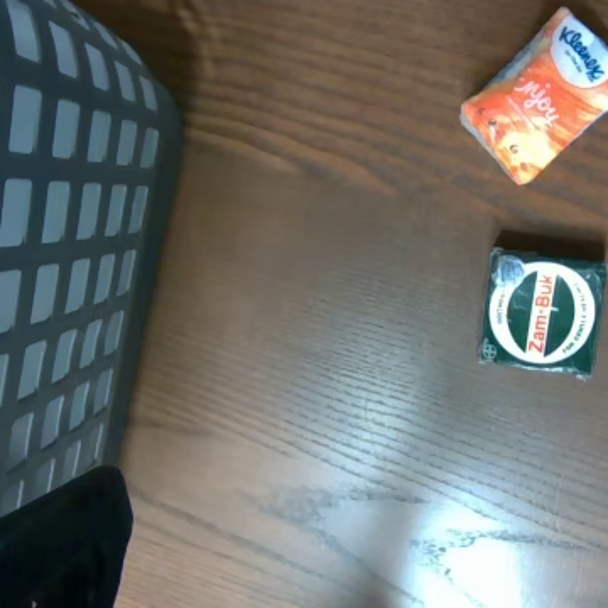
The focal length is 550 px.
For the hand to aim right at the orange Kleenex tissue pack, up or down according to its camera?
Up, as the camera sees it.
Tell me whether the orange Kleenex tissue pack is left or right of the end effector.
Hmm, right.
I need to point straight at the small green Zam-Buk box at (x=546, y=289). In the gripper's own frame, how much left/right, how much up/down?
Move 85 millimetres to the right and 50 millimetres down.
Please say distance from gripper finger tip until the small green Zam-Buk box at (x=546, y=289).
The small green Zam-Buk box is 220 millimetres away.
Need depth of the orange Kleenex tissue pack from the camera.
271 millimetres from the camera.
